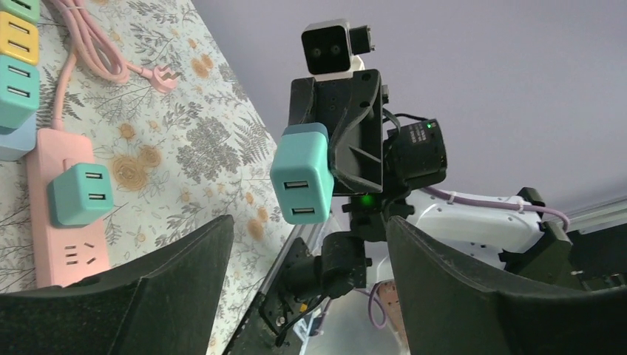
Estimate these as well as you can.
Q: the teal plug near (x=79, y=190) how wide
(in centimetres) Number only.
A: 5
Q: Give an estimate of the distance between the yellow cube charger near (x=18, y=31) and the teal plug near (x=79, y=190). (in centimetres) Number only.
A: 13
Q: Find the depth of the teal plug near (x=79, y=190). (in centimetres) Number only.
A: 24
